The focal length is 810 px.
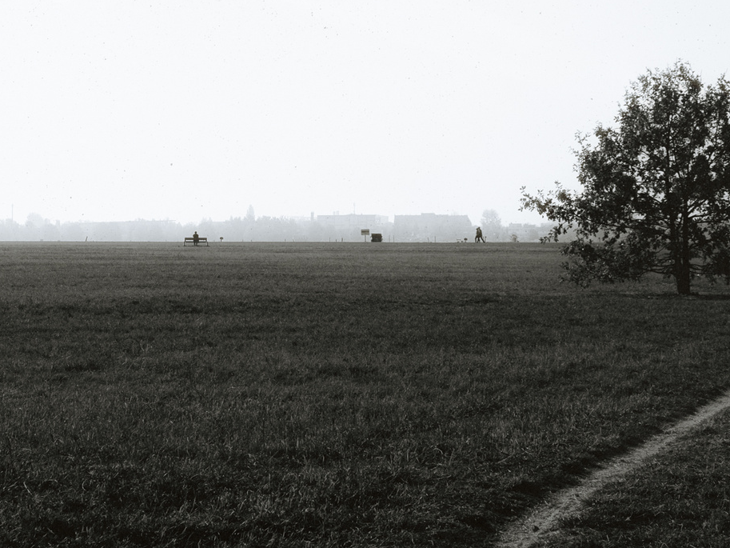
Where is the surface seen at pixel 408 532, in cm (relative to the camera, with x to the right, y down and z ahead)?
(38, 241, 773)

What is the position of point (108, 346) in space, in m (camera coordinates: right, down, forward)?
(-6.30, 1.78, 19.15)

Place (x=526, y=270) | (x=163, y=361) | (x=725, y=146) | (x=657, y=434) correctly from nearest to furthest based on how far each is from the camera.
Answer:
(x=657, y=434), (x=163, y=361), (x=725, y=146), (x=526, y=270)

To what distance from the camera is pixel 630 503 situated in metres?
8.95

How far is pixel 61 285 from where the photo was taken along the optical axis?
3747cm

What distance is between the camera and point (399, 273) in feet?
170

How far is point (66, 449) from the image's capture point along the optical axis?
32.5 ft

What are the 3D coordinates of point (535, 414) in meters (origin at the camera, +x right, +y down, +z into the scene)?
(2.55, 2.16, 12.97)

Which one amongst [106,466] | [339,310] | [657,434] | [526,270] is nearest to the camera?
[106,466]

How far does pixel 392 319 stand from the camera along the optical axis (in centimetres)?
2607

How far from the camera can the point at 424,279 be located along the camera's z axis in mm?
45707

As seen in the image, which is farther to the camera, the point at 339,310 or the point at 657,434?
the point at 339,310

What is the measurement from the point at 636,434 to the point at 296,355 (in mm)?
8284

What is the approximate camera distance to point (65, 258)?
232 feet

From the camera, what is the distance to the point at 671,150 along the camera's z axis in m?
35.6

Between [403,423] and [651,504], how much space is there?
3.91 m

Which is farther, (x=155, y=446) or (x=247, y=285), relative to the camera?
(x=247, y=285)

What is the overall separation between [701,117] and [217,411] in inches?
1157

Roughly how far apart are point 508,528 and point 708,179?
30219mm

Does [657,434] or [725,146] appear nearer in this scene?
[657,434]

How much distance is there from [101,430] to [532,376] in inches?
349

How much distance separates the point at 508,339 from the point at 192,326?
877 centimetres

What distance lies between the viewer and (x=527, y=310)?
29420 millimetres
